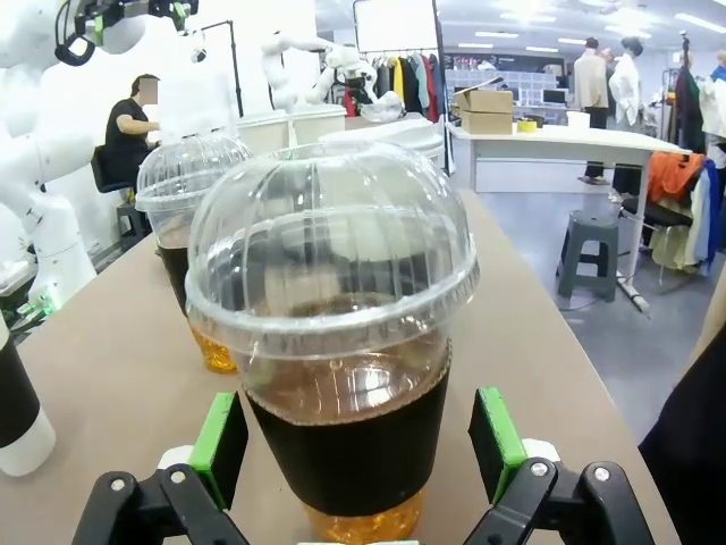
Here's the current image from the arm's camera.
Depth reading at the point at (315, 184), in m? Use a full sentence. From where the picture was taken, the point at (315, 184) is about 0.10 m away.
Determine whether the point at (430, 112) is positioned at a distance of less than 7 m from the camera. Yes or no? yes
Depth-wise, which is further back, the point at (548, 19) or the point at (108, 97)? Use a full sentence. Depth comparison of the point at (548, 19) and the point at (108, 97): the farther is the point at (548, 19).
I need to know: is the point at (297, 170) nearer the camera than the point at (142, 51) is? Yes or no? yes
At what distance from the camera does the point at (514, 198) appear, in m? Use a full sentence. Along the camera's viewing axis, the point at (514, 198) is 3.82 m out.
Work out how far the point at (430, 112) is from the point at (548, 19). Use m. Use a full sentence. Measured in 3D, the distance from the point at (430, 112) to the point at (548, 19) is 2.54 m.
